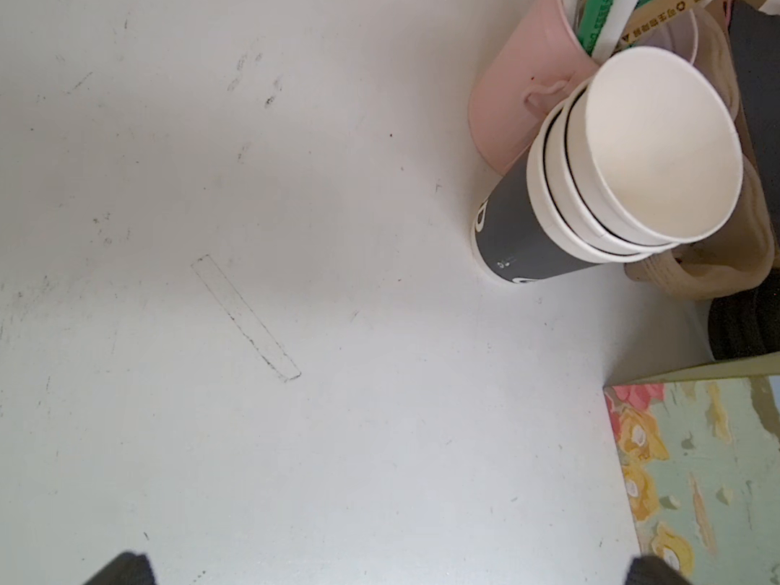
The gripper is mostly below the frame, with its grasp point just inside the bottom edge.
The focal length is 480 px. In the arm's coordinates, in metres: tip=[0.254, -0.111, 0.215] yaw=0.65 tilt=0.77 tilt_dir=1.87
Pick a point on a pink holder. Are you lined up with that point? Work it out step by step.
Pink holder: at (539, 67)
Spot straight below the gripper: (282, 486)
Error right in the image ≈ 0.126 m
Error up in the image ≈ 0.219 m
Image right, in the arm's axes = (cos(yaw), sin(yaw)) = (cos(0.65), sin(0.65)) = (0.796, 0.605)
Image up, in the arm's axes = (-sin(yaw), cos(yaw)) = (-0.605, 0.796)
Move = error right × image right + error up × image up = 0.126 × (0.796, 0.605) + 0.219 × (-0.605, 0.796) = (-0.032, 0.251) m
New position = tip + move = (0.254, -0.111) + (-0.032, 0.251) = (0.222, 0.140) m
Length of the move = √((-0.032)² + 0.251²) = 0.253 m
Lined up (within 0.02 m)? 0.253 ≥ 0.02, so no
